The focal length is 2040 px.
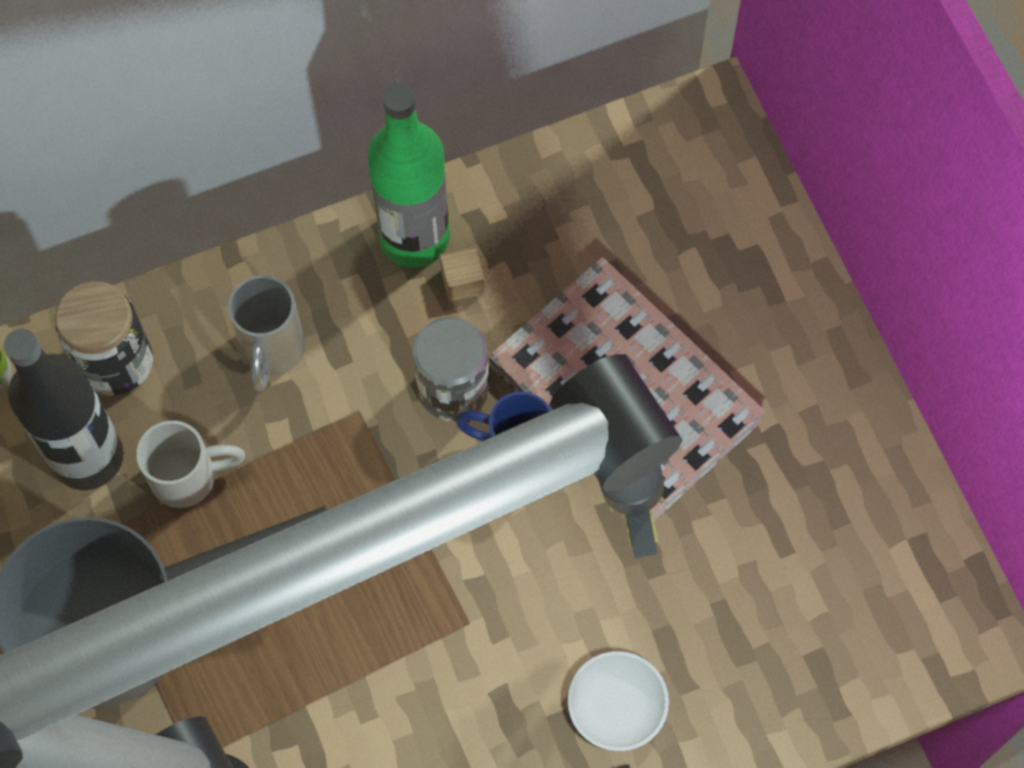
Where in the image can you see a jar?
(104,337)

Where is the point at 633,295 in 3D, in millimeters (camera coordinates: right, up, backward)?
(128, 93, -2146)

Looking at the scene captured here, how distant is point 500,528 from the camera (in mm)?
2082

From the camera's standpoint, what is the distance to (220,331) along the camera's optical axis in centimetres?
216.3

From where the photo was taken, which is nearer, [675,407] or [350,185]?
[675,407]

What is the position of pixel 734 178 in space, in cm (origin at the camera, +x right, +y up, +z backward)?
(24.2, 22.4, -222.6)

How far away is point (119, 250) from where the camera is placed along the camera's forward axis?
2.344 metres

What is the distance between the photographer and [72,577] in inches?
81.06

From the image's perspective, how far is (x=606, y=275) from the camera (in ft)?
7.068

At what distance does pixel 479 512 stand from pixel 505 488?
2.8cm

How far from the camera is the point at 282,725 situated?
2009 mm

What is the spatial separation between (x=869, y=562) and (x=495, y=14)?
2.317ft

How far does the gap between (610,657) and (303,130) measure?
68.9cm

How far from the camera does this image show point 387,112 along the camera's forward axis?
1.930 m

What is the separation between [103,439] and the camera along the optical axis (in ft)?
6.643

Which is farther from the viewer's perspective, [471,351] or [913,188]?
[471,351]

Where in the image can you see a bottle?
(62, 414)

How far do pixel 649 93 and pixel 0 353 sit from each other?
29.76 inches

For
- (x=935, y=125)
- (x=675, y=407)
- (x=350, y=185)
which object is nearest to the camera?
(x=935, y=125)
